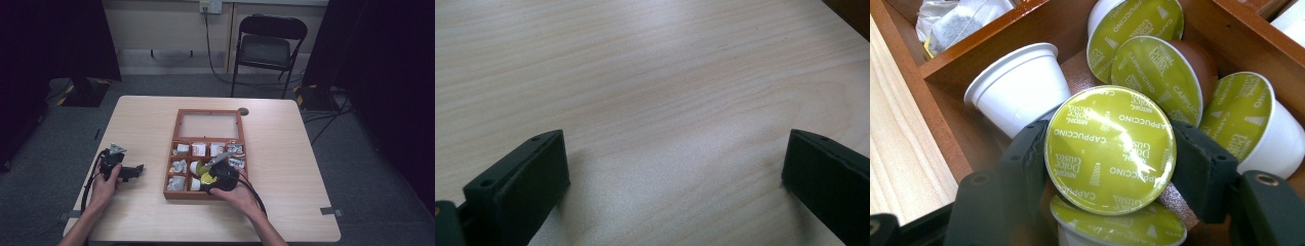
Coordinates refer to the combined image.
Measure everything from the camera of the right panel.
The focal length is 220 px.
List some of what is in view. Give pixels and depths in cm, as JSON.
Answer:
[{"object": "white capsule", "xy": [1015, 87], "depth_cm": 9.5}]

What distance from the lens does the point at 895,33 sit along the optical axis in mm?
104

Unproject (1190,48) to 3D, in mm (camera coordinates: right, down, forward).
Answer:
(48, -34, 102)

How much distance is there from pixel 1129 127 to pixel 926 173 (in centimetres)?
12.9

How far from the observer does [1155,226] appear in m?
0.078

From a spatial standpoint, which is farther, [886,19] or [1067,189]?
[886,19]

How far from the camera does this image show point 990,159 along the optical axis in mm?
106

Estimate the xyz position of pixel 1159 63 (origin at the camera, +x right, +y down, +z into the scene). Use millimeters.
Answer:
(33, -27, 102)

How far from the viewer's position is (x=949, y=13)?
126mm

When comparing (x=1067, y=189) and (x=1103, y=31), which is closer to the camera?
(x=1067, y=189)

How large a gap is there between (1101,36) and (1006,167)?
0.247 feet

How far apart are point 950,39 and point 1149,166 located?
122mm

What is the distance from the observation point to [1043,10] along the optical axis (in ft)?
0.348

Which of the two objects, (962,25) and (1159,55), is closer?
(1159,55)

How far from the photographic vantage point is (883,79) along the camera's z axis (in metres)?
0.159

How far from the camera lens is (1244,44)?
95mm

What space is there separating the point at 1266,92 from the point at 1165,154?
4.7cm

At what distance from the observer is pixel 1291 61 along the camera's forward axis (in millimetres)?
84
